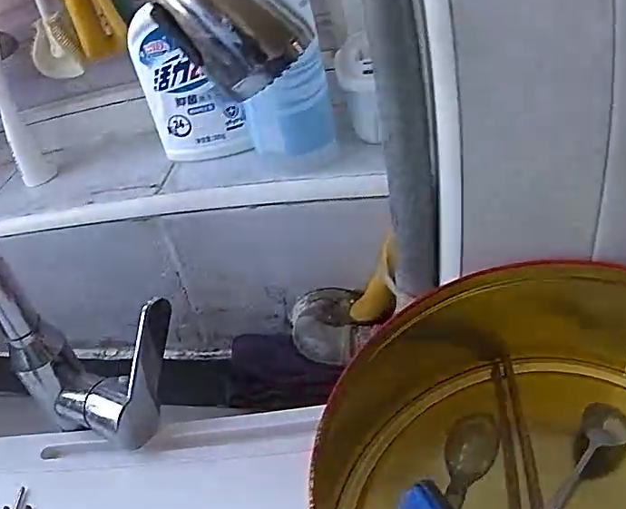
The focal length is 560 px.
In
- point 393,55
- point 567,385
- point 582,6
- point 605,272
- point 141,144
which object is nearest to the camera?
point 582,6

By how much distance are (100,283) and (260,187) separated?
0.568 ft

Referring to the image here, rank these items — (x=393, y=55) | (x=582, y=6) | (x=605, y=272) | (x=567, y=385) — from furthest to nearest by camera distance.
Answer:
1. (x=567, y=385)
2. (x=605, y=272)
3. (x=393, y=55)
4. (x=582, y=6)

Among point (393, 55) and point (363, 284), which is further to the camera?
point (363, 284)

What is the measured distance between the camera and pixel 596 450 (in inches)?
11.65

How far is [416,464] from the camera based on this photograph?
0.31 metres

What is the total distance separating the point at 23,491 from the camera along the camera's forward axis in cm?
32.2

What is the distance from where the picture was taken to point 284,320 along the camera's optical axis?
45.8 centimetres

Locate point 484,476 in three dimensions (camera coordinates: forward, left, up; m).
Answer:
(0.294, -0.105, -0.123)

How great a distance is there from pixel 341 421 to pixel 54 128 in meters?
0.43

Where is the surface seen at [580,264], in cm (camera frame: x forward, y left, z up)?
(31.0, -16.3, -0.1)

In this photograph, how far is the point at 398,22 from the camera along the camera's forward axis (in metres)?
0.26

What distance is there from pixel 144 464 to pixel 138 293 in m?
0.17

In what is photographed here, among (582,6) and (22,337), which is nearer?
(582,6)

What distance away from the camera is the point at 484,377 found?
35.5cm

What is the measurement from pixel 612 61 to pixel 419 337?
0.19 metres

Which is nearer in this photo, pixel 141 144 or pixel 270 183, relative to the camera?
pixel 270 183

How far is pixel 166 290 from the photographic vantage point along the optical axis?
0.45 meters

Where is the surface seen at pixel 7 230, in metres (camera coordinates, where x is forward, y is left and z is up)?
(0.432, 0.263, 0.027)

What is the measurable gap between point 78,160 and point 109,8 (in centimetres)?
16.9

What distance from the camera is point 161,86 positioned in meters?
0.40

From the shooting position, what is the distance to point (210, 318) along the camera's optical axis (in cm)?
46.5

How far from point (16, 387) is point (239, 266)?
10.47 inches
